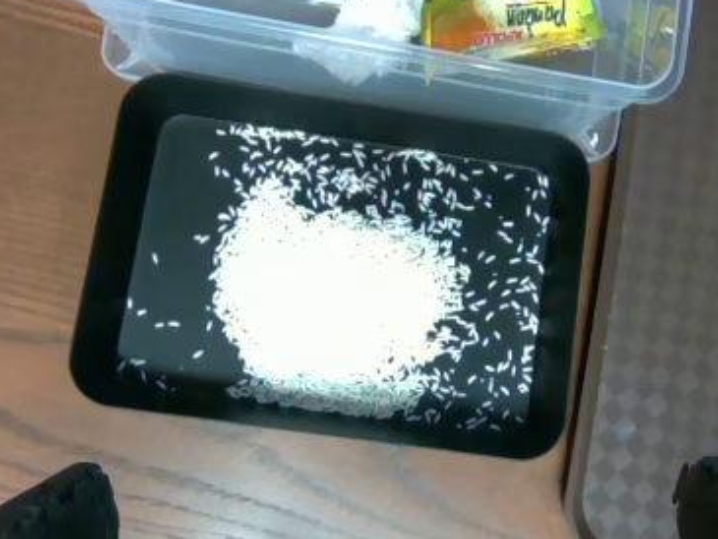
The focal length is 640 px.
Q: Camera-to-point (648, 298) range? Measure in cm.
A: The z-distance from the camera to point (648, 298) is 39.3 centimeters.
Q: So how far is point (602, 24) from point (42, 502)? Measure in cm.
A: Point (602, 24) and point (42, 502) are 41.9 centimeters apart.
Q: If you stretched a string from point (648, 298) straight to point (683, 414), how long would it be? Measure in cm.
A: A straight line from point (648, 298) to point (683, 414) would be 7.4 centimeters long.
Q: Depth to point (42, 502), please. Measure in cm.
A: The camera sees point (42, 502) at a depth of 8.1 centimeters.
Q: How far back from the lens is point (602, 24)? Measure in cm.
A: From the lens, point (602, 24) is about 40.1 centimeters away.
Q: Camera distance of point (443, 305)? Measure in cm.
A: Along the camera's viewing axis, point (443, 305) is 39.0 centimeters out.
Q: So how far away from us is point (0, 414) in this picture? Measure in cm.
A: The distance from the camera to point (0, 414) comes out to 38.3 centimeters.
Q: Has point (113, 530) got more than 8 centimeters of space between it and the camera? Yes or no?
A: Yes.
